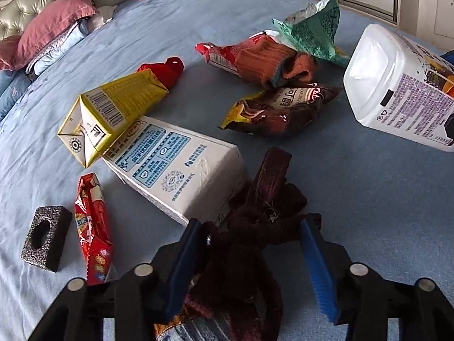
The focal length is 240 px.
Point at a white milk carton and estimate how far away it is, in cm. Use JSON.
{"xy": [180, 160], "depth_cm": 14.4}
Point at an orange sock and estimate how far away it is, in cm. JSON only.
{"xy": [273, 63], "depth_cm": 20.1}
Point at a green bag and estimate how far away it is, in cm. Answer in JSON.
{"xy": [312, 32], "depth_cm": 18.1}
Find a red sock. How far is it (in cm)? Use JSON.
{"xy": [168, 69], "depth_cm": 26.5}
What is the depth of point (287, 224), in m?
0.116
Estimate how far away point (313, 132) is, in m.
0.183
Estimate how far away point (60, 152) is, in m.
0.286
